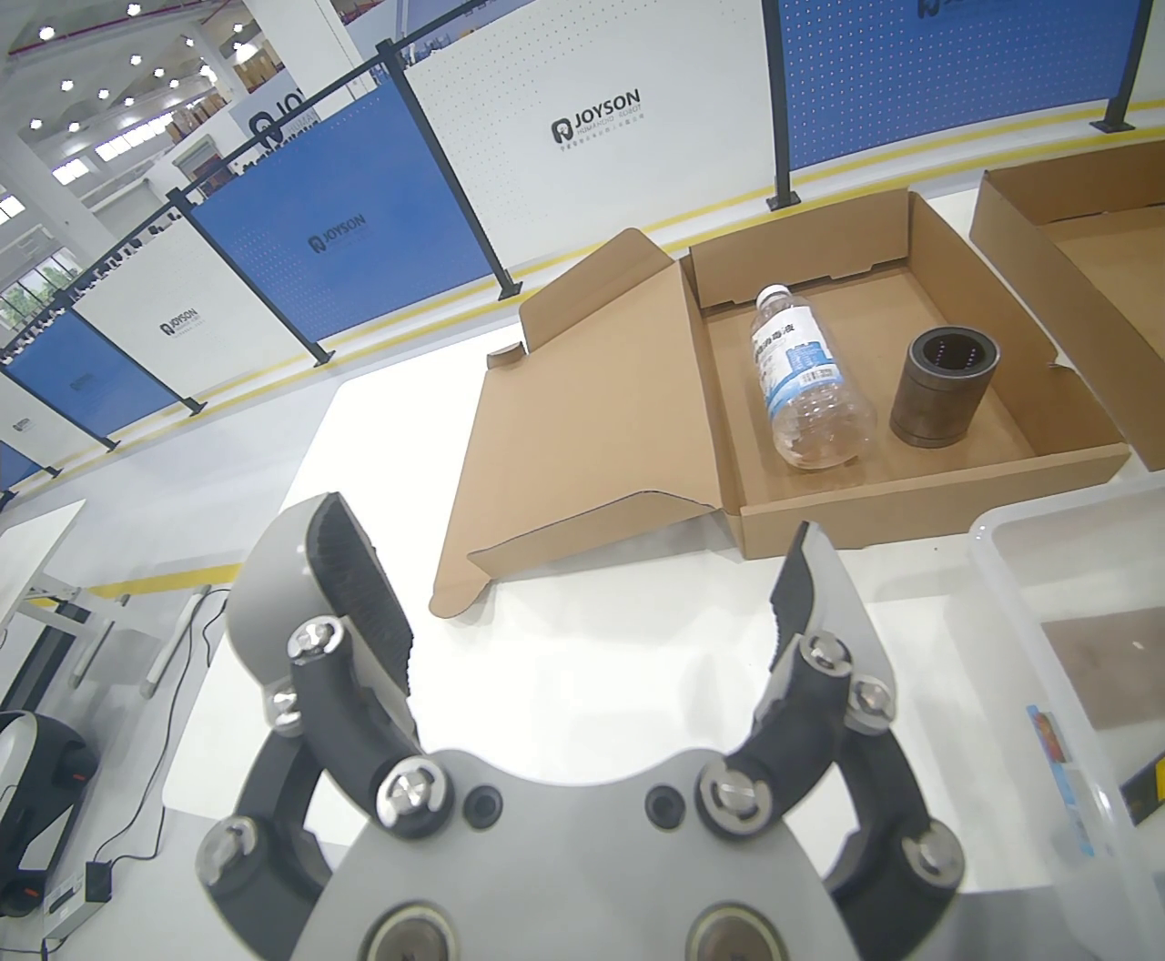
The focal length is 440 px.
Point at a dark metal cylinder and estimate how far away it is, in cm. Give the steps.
Position in the image: (941, 388)
Opposite edges: (913, 445), (965, 328)
Apparent span = sqrt((965 - 913)^2 + (445 - 328)^2) = 128 px
Physical span ≈ 8.3 cm
Distance = focal length * physical span / apparent span = 440 * 8.3 / 128 = 28.5 cm
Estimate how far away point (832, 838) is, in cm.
21.3
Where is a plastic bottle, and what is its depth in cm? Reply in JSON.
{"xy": [801, 384], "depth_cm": 30.1}
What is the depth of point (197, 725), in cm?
42.2
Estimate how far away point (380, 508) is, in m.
0.50
